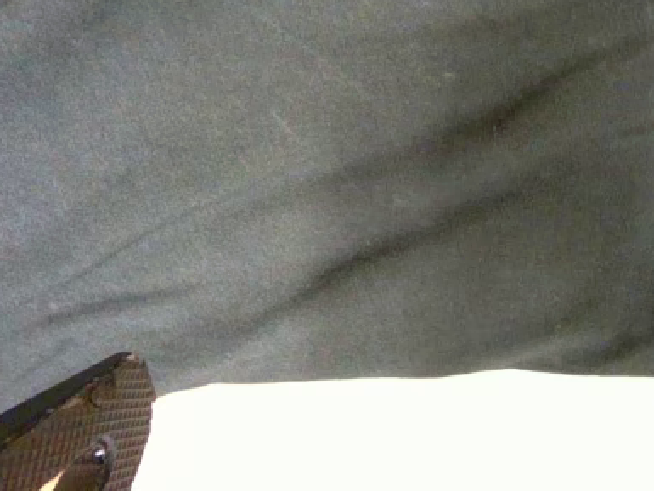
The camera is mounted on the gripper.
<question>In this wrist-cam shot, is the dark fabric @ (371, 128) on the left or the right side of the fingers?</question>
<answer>The lateral correction needed for the dark fabric @ (371, 128) is to the left.</answer>
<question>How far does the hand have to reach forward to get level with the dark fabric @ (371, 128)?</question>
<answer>In the gripper's forward direction, the gap from the tips to the dark fabric @ (371, 128) measures 11.7cm.</answer>
